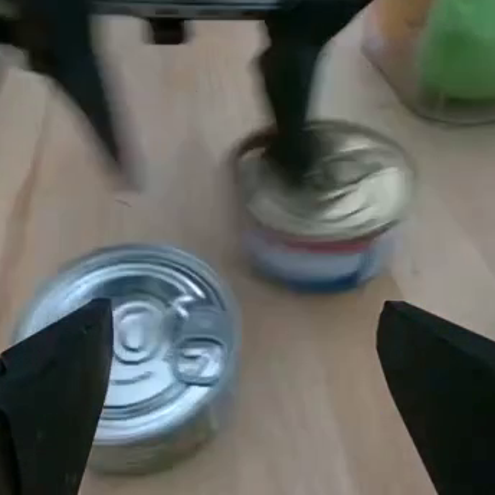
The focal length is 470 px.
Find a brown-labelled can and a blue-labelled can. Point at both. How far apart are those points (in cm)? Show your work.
Brown-labelled can: pixel (131, 343), depth ≈ 16.7 cm
Blue-labelled can: pixel (325, 186), depth ≈ 20.4 cm
Difference in the image plane ≈ 10.0 cm
Depth difference = 20.4 - 16.7 = 3.7 cm
Distance = √(difference in the image plane² + depth difference²) = √(10.0² + 3.7²) = 10.7 cm
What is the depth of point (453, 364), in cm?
7.7
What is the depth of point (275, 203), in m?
0.21
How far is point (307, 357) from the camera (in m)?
0.20
